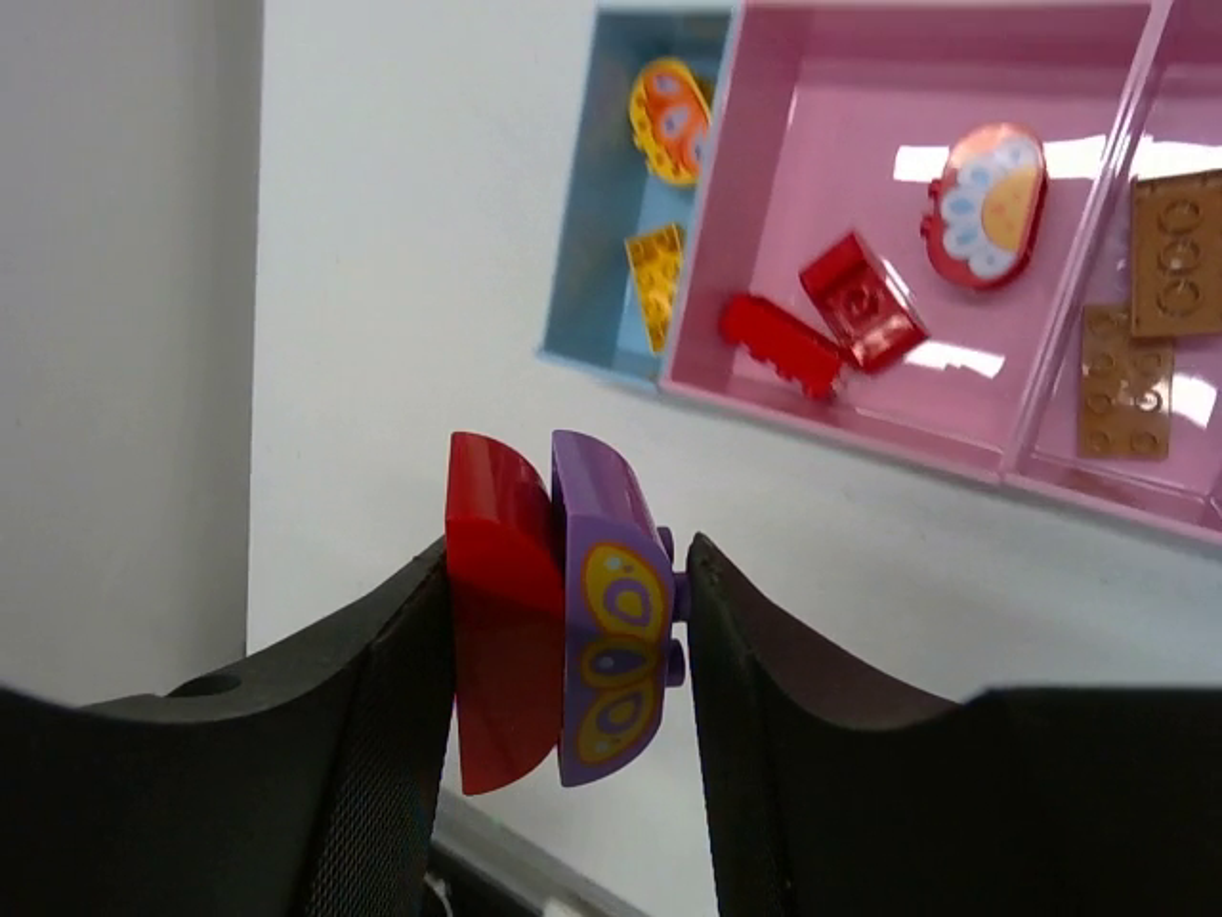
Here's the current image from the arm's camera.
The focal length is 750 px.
> Considering the gripper fingers open to 6.9 cm, is the red lego at <860, 300> too wide to fit between them?
No
> Toward the red lego at <860, 300>, does the pink container at <846, 96> need to move up or down in the image?
Down
> With the gripper camera fixed, should the red lego at <860, 300> be shifted right or left to centre it horizontally?
Left
> Camera stays still; the pink container at <846, 96> moves. Right or left to be horizontally centred?
Left
